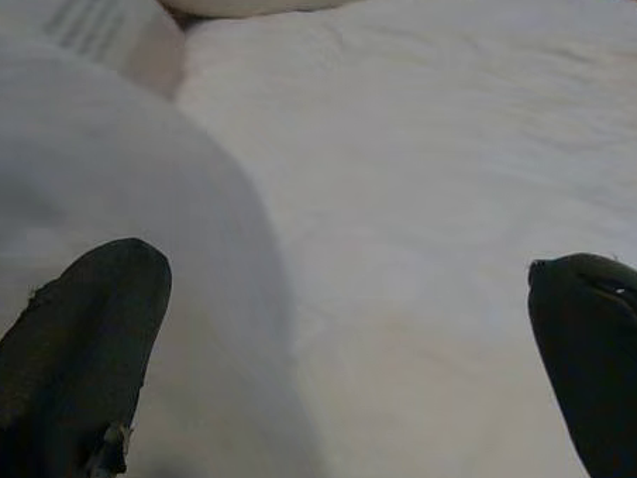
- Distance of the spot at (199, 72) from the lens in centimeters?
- about 85.7 centimetres
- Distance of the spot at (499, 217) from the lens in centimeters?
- about 49.7 centimetres
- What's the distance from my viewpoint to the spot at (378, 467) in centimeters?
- about 32.4 centimetres
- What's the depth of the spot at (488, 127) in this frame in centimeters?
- about 63.0 centimetres
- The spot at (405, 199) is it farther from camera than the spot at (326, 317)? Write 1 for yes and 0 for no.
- 1
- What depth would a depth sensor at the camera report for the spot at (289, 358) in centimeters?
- about 39.2 centimetres
